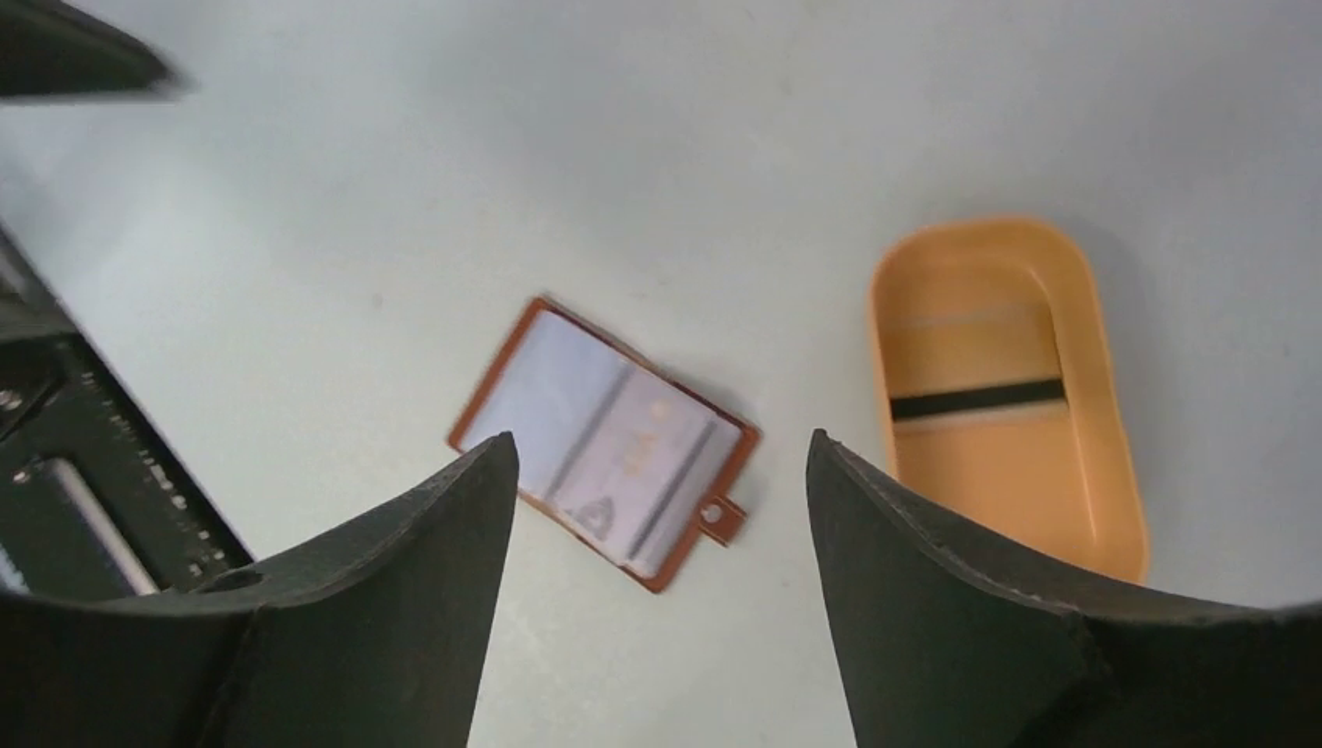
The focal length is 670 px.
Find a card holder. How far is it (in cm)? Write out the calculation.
Position in the image: (635, 452)
Edge pixels: (486, 372), (736, 530)
Size in pixels = sqrt((736 - 486)^2 + (530 - 372)^2) = 296 px
Actual size ≈ 17.1 cm
Depth = focal length * actual size / size in pixels = 670 * 17.1 / 296 = 38.7 cm
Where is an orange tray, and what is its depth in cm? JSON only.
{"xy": [1003, 427], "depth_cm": 33.8}
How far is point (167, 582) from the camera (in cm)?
42.4
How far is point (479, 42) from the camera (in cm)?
44.6
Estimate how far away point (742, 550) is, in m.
0.36
